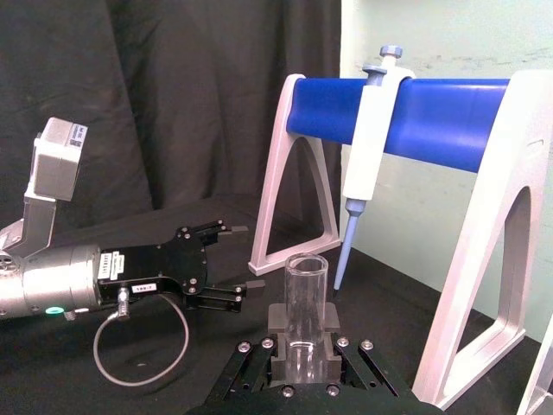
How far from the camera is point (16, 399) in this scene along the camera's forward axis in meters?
0.327

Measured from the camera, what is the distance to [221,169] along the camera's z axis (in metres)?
0.811

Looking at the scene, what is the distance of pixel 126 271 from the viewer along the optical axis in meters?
0.309

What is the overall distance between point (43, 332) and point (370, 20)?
2.717 ft

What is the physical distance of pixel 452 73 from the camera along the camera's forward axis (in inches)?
25.50

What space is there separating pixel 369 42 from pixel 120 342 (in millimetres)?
765

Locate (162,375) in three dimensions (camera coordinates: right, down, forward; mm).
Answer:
(-109, 160, 323)

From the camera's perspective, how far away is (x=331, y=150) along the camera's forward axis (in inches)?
35.19

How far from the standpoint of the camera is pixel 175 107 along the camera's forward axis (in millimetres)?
711

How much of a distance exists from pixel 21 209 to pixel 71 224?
87 millimetres

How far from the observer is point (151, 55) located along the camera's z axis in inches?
25.80

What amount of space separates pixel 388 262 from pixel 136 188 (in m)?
0.655

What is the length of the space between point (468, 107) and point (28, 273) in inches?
14.81

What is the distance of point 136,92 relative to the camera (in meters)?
0.662

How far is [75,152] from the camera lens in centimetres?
21.6

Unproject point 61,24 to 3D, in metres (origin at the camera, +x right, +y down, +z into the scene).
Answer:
(-0.352, -0.302, 0.554)

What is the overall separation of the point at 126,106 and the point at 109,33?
0.128 m

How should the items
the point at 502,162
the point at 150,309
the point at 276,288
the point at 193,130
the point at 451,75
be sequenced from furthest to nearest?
1. the point at 193,130
2. the point at 451,75
3. the point at 276,288
4. the point at 150,309
5. the point at 502,162

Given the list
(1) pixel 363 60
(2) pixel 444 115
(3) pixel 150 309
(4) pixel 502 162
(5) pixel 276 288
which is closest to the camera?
(4) pixel 502 162

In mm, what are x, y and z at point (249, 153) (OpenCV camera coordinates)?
(-64, -132, 823)

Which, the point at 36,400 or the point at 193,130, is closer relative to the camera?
the point at 36,400

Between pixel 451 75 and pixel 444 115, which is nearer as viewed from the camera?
pixel 444 115

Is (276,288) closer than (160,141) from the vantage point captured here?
Yes
